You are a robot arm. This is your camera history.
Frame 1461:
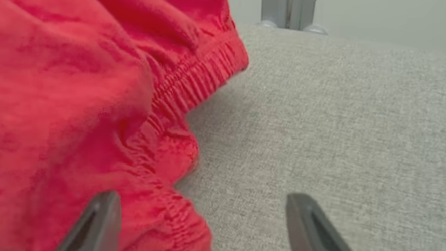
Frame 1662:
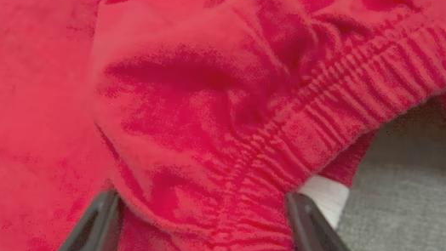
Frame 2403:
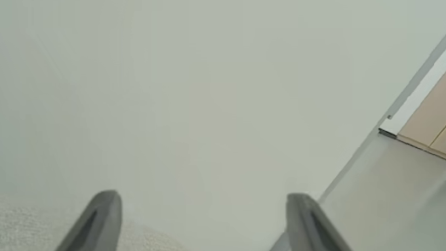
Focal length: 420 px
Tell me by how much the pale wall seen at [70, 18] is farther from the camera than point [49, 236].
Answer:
Approximately 22.5 cm.
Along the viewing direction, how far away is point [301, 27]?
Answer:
Looks like 71.0 cm.
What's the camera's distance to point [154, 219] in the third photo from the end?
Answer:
Roughly 11.7 cm from the viewpoint.
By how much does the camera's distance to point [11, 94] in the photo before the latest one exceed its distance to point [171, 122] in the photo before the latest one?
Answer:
6.5 cm behind.
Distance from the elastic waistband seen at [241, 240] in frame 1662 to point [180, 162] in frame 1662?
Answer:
Roughly 2.4 cm in a straight line.
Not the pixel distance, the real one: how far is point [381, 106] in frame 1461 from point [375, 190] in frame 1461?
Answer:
Looks like 6.6 cm.
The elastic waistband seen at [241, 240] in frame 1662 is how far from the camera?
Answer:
I'd say 9.8 cm.
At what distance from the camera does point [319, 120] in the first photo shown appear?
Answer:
Roughly 22.0 cm.
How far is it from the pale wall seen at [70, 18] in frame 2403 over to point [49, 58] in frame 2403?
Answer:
Around 6.1 cm.
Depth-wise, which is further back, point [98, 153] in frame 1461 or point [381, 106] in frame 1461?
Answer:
Point [381, 106] in frame 1461 is the more distant one.
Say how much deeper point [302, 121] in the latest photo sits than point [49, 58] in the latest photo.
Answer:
Just about 25.1 cm.
